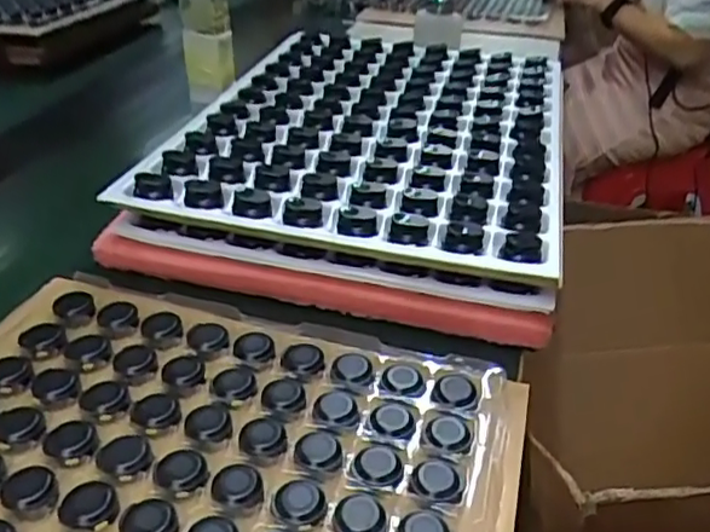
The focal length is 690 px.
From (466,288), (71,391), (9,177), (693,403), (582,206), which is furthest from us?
(582,206)

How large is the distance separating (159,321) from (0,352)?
0.350 ft

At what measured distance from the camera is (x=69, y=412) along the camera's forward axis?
0.44 meters

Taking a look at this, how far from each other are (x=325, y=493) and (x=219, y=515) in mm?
61

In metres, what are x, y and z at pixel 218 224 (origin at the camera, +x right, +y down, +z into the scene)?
(-0.106, -0.032, 0.533)

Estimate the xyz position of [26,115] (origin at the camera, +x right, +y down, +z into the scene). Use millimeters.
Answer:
(-524, -240, 1098)

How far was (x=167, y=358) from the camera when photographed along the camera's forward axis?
0.49 m

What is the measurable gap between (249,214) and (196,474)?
8.28 inches

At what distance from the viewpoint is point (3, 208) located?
3.844ft

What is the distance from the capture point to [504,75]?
2.558 feet

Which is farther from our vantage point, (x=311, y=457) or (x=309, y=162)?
(x=309, y=162)

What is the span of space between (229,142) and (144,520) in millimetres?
344

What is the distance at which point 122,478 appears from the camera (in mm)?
397

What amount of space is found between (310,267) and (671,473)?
0.75 meters

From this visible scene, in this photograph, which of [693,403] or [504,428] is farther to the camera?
[693,403]

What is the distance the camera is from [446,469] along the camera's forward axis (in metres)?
0.41

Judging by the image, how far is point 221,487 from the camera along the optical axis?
0.39 metres

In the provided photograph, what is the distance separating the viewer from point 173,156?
0.59 m

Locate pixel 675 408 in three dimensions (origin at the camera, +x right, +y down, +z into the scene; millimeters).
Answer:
(458, 203, 984)

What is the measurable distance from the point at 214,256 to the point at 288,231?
71 mm

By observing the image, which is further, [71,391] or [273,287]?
[273,287]

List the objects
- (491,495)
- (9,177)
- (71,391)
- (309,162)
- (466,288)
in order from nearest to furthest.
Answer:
(491,495) < (71,391) < (466,288) < (309,162) < (9,177)

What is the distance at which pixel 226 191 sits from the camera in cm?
56.8
